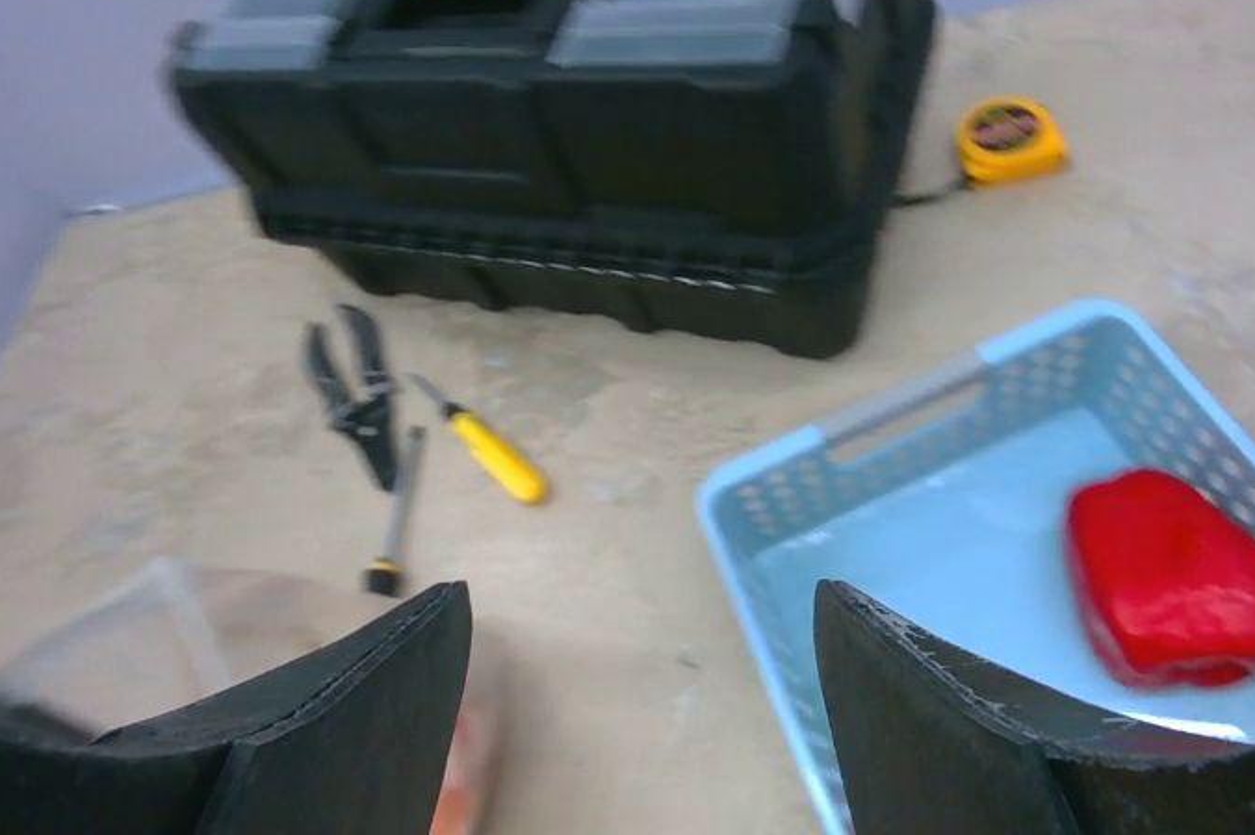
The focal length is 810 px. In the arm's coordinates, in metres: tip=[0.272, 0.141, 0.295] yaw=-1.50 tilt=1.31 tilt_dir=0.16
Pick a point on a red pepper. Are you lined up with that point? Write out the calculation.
Red pepper: at (1179, 576)
Going straight down, the gripper lands at: (832, 780)
Error right in the image ≈ 0.152 m
Error up in the image ≈ 0.058 m
Image right, in the arm's axes = (cos(yaw), sin(yaw)) = (cos(-1.50), sin(-1.50)) = (0.071, -0.997)
Image up, in the arm's axes = (-sin(yaw), cos(yaw)) = (0.997, 0.071)
Move = error right * image right + error up * image up = 0.152 * (0.071, -0.997) + 0.058 * (0.997, 0.071) = (0.069, -0.147) m
Target = tip + move = (0.272, 0.141) + (0.069, -0.147) = (0.341, -0.006) m
Distance to move = sqrt(0.069^2 + (-0.147)^2) = 0.162 m
Lined up (within 0.02 m)? 0.162 >= 0.02, so no
